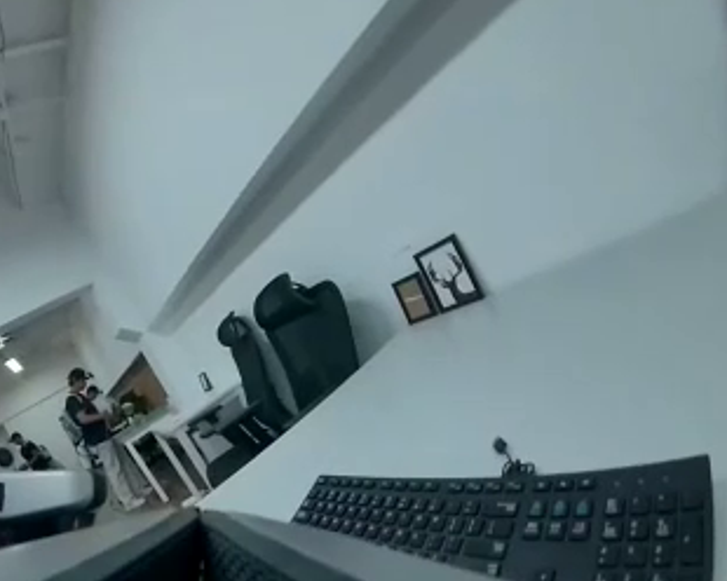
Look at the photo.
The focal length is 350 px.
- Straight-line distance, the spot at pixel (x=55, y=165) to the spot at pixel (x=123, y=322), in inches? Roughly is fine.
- Approx. 64 inches
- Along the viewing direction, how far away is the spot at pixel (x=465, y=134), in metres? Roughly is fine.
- Approx. 1.01 metres
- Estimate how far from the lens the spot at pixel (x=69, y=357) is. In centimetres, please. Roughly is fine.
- Approx. 362 centimetres
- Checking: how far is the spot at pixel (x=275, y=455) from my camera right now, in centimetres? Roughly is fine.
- Approx. 76 centimetres
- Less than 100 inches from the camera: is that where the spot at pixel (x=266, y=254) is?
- Yes
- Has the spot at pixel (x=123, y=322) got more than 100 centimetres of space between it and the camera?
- Yes
